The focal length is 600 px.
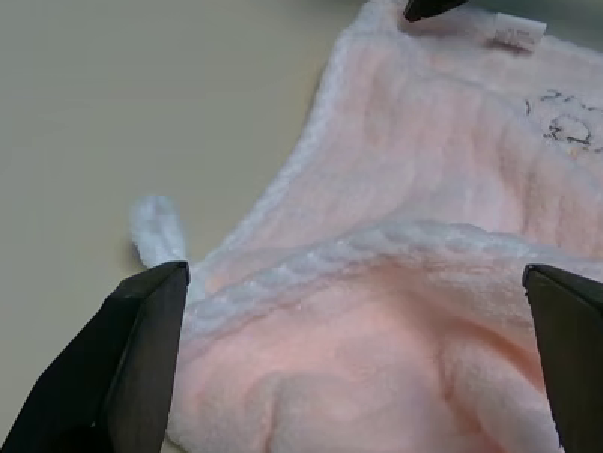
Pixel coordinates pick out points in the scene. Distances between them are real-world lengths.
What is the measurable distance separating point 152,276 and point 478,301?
0.289 feet

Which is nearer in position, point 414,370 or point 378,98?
point 414,370

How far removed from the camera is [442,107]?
0.254 meters

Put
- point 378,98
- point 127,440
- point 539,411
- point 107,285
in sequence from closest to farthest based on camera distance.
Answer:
point 127,440 → point 539,411 → point 107,285 → point 378,98

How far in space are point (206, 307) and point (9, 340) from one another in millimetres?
67

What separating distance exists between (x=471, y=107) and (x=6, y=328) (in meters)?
0.196

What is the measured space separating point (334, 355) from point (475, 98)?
136 mm

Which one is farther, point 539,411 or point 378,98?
point 378,98

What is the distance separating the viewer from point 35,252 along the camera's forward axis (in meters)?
0.213

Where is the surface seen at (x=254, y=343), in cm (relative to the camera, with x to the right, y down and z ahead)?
(-1.4, 3.5, 17.6)

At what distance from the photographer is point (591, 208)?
0.222m

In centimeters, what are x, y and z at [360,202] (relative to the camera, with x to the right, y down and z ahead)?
(2.2, -0.9, 22.9)

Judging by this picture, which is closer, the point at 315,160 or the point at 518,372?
the point at 518,372

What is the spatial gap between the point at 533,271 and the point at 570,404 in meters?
0.027

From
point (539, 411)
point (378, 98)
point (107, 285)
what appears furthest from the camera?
point (378, 98)

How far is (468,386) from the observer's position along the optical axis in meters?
0.160

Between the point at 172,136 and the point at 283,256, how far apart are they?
89 millimetres

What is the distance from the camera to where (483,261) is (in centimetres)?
15.5

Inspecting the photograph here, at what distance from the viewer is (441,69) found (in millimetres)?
291

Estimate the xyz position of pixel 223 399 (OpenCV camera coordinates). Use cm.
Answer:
(-2.2, 4.8, 16.6)

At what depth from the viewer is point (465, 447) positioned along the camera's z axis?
0.156m

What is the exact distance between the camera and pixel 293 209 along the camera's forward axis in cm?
22.5

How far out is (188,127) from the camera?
264 millimetres
